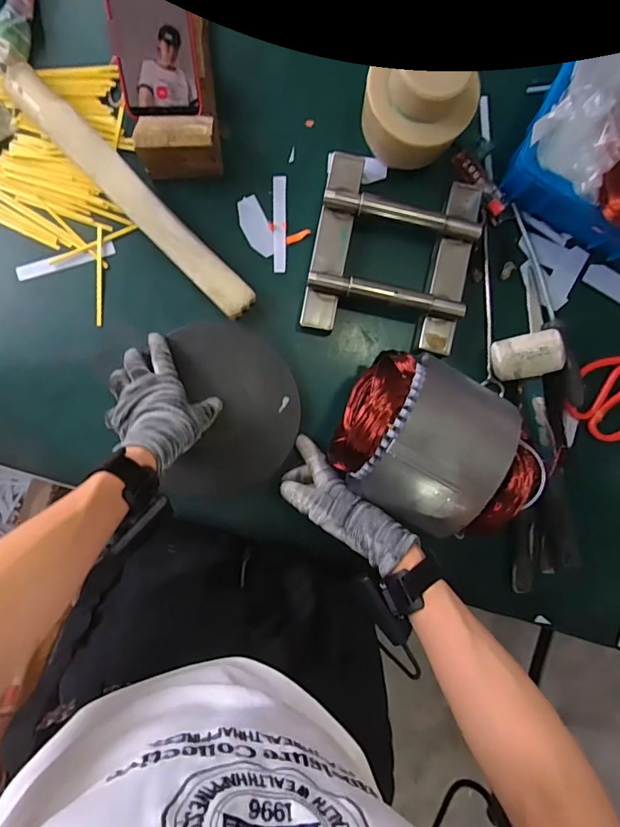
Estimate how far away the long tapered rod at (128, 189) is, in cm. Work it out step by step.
Edges: (5, 68), (248, 309)
Real span ≈ 37.0 cm
Span in the image = sqrt((248 - 5)^2 + (309 - 68)^2) = 342 px
Focal length ≈ 470 px
Depth = focal length * real span / span in the image = 470 * 37.0 / 342 = 50.8 cm
